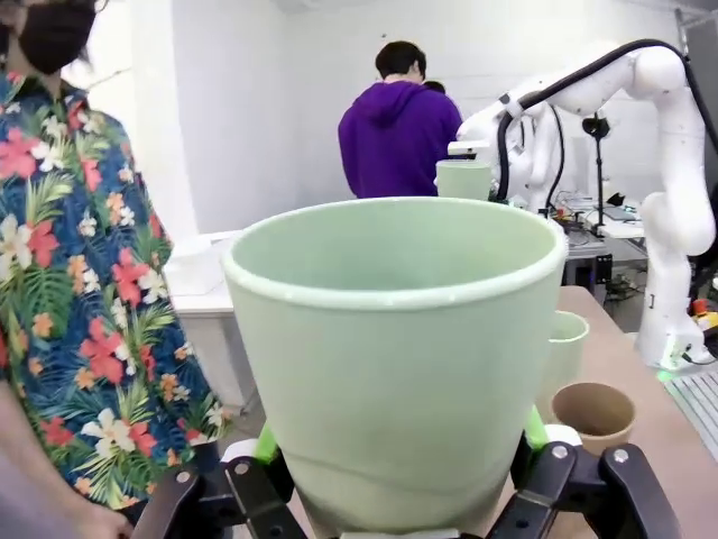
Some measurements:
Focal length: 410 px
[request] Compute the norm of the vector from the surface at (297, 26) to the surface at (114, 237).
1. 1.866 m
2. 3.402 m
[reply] 2
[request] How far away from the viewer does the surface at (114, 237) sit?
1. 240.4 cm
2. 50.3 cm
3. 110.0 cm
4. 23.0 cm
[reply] 2
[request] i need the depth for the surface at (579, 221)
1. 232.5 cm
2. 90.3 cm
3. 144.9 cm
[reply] 1
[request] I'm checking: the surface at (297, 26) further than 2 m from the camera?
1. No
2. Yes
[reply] 2
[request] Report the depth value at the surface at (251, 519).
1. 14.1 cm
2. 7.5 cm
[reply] 2
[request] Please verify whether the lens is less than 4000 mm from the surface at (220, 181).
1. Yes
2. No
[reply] 1
